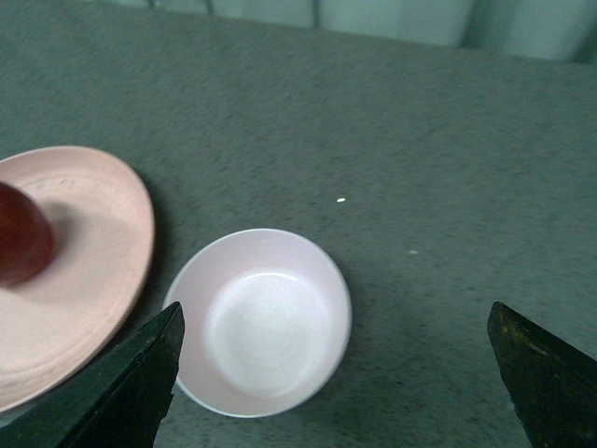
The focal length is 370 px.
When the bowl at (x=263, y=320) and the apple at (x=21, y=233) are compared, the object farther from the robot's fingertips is the apple.
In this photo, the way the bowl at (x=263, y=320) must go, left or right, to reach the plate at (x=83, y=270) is left.
